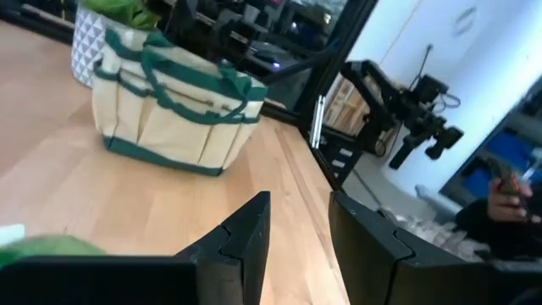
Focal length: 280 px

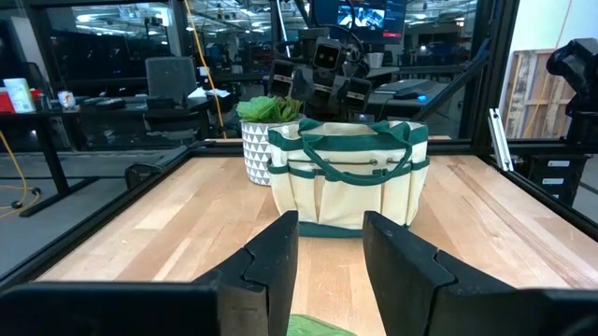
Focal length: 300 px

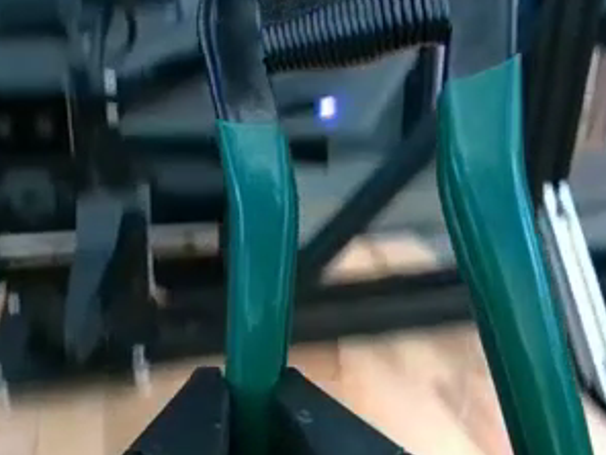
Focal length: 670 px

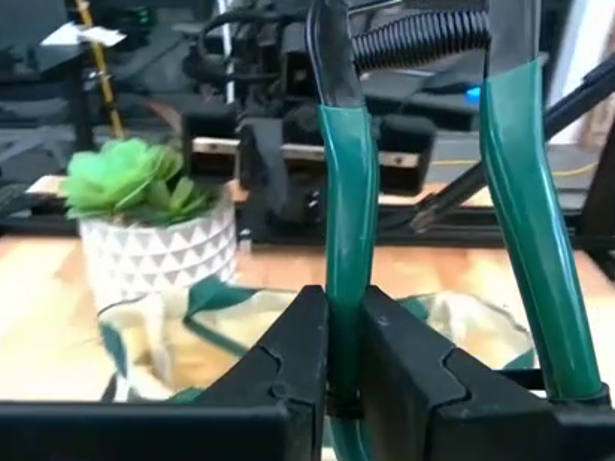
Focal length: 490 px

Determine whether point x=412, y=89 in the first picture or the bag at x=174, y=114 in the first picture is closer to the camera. the bag at x=174, y=114 in the first picture
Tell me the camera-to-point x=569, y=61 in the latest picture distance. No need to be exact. 3.1 meters
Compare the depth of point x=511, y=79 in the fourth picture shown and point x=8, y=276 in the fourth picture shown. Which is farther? point x=8, y=276 in the fourth picture shown
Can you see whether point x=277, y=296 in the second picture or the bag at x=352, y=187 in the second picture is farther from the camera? the bag at x=352, y=187 in the second picture
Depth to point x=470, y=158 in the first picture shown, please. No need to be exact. 3.2 meters
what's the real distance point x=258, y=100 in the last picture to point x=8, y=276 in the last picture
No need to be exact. 0.4 meters
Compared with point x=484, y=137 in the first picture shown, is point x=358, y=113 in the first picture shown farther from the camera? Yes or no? yes
